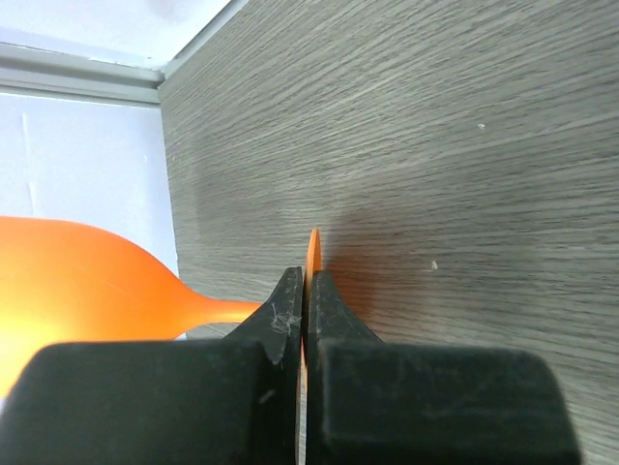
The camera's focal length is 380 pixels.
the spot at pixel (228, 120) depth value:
25.8 cm
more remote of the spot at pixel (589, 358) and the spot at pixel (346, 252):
the spot at pixel (346, 252)
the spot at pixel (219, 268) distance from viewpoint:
29.1 cm
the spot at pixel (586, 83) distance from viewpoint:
10.6 cm
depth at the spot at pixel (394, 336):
16.8 cm
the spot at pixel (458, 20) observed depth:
13.1 cm
